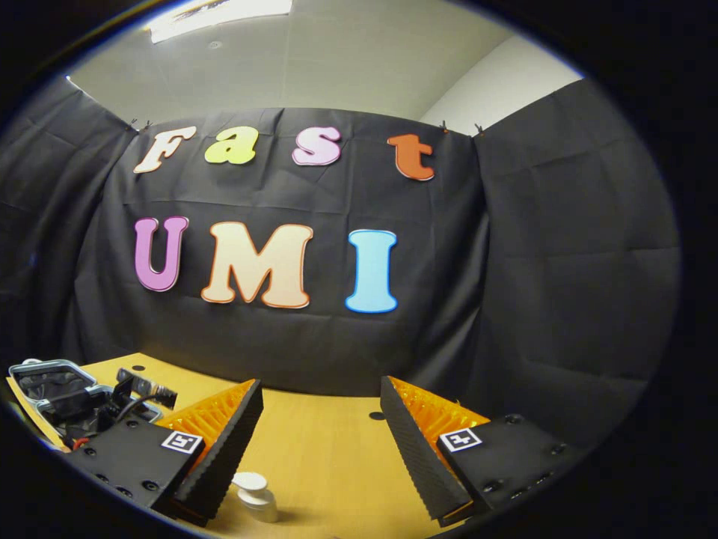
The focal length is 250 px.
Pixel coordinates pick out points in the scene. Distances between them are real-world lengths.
**Question:** Can you estimate how far the spot at pixel (529, 292) is from the spot at pixel (397, 278)? Answer in a sentence.
**Answer:** My estimate is 504 mm.

**Question:** need distance the spot at pixel (322, 269) to the spot at pixel (413, 138)
Tell me briefly.
**Answer:** About 841 mm apart.

**Question:** Say the depth of the spot at pixel (145, 349). Tell me briefly.
**Answer:** About 653 mm from the camera.

**Question:** Camera distance of the spot at pixel (397, 278)? Answer in a sentence.
**Answer:** It's about 856 mm away.

**Question:** What's the z-distance of the spot at pixel (170, 289) from the camera? Tell me briefly.
**Answer:** Depth: 686 mm.

**Question:** What distance is there between the spot at pixel (170, 289) and the spot at pixel (145, 349)? Answer in a sentence.
**Answer:** I get 361 mm.

**Question:** Okay, the spot at pixel (413, 138) versus the spot at pixel (322, 269): which one's closer to the camera? Tell me briefly.
**Answer:** Looks like the spot at pixel (322, 269).

**Question:** Need depth of the spot at pixel (151, 282) from the camera. Tell me briefly.
**Answer:** Looks like 665 mm.

